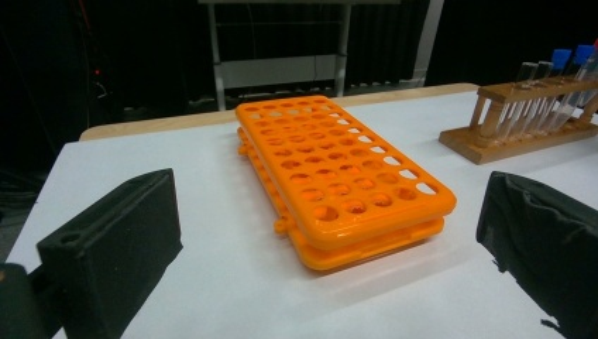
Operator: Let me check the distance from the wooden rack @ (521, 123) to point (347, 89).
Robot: 2179 mm
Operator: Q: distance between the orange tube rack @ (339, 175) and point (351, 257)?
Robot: 68 mm
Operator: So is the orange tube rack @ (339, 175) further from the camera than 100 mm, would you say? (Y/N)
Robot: Y
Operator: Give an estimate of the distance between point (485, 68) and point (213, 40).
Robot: 1270 mm
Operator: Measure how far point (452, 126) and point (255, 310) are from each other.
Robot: 403 mm
